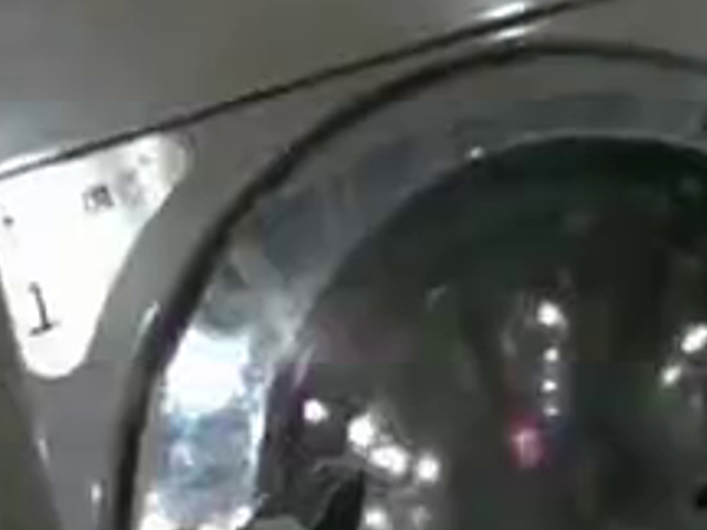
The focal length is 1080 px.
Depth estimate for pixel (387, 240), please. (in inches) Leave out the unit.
26.9
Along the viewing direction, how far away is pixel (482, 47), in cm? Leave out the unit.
73.7
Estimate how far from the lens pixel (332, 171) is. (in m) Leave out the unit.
0.691
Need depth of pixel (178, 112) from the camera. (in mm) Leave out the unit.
720
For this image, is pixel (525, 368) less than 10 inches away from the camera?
No
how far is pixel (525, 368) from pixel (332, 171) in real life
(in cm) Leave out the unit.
17.6
